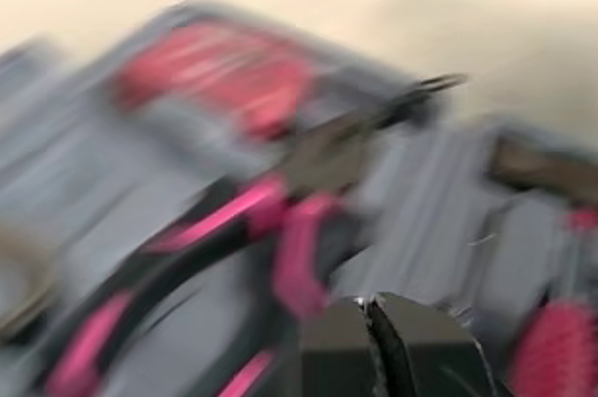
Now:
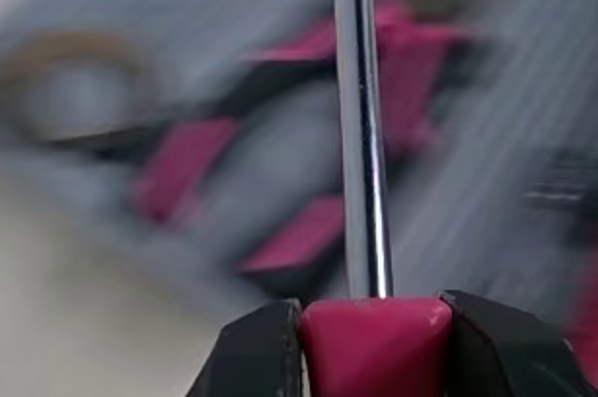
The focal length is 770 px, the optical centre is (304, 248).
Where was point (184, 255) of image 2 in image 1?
out of view
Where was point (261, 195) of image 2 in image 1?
[172, 368]
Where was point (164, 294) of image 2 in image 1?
out of view
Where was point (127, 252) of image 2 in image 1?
out of view
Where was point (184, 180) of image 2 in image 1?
[92, 361]
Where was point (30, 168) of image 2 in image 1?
out of view
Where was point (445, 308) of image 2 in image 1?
on the gripper
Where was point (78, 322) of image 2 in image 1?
out of view
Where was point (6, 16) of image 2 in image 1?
out of view
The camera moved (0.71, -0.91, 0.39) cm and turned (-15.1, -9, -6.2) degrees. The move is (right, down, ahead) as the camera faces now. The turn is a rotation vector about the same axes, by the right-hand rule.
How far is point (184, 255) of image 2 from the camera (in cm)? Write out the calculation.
In image 1: out of view, so can't triangulate
Depth: about 16.9 cm
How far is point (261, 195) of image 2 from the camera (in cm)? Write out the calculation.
In image 1: (172, 368)
Lens distortion: small
Corrected for the turn = (172, 368) rotated by (15.1, 9, 6.2) degrees = (294, 155)
Disparity in y = 155 - 195 = -40 px
Pixels from centre = 155 - 248 = -93 px
Depth = (focal length * move down - pixels from centre * move ahead) / disparity = (770 * (-0.91) - (-93) * 0.39) / (-40) = (-700.7 - (-36.27)) / (-40) = -664.43 / (-40) = 16.6 cm
